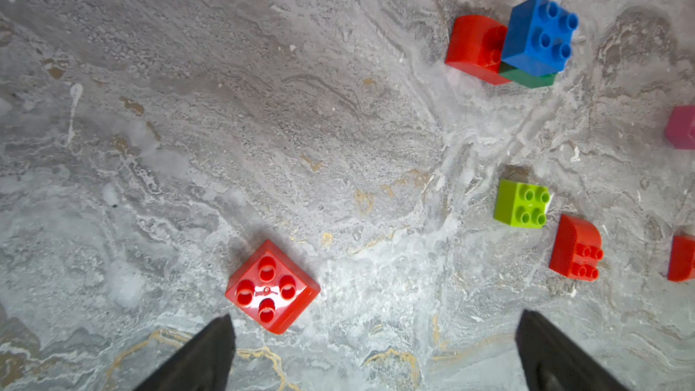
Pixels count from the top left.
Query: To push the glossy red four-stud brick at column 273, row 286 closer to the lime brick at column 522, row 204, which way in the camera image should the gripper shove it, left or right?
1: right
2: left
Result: 1
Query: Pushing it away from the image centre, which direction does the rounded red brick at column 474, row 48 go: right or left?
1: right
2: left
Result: 1
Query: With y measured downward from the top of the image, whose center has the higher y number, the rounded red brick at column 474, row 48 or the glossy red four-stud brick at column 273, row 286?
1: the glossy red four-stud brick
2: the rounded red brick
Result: 1
